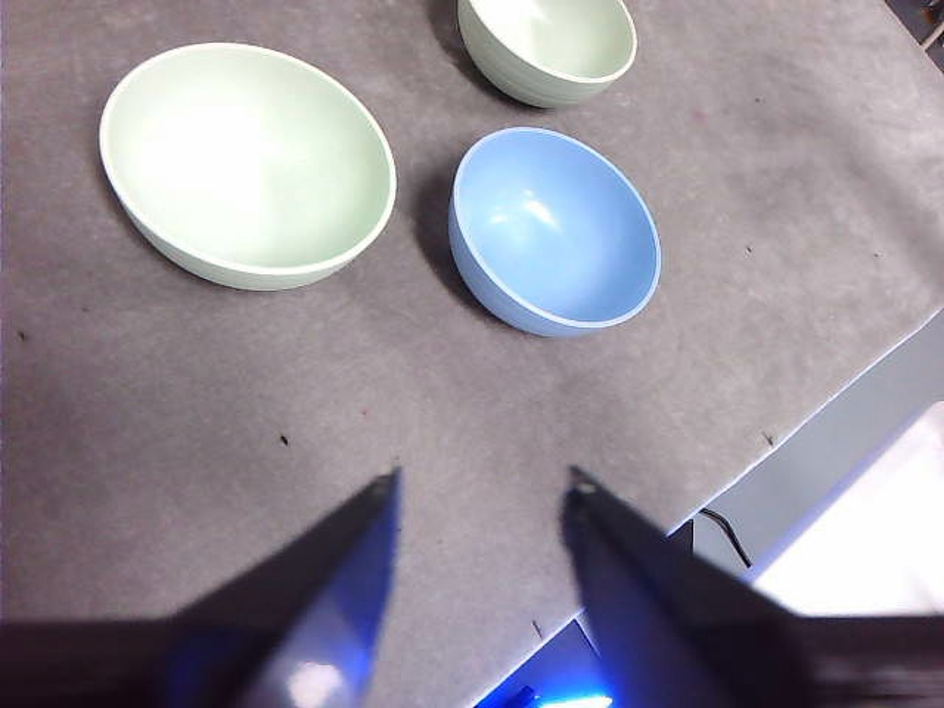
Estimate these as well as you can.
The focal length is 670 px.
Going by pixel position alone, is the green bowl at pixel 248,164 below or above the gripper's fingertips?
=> Above
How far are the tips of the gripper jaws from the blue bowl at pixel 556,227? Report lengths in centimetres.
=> Approx. 35.0 cm
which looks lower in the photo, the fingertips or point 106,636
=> Point 106,636
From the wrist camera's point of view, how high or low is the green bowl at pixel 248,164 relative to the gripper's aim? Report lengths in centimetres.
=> 3.9 cm up
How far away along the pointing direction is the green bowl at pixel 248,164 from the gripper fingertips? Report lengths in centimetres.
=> Approx. 29.1 cm
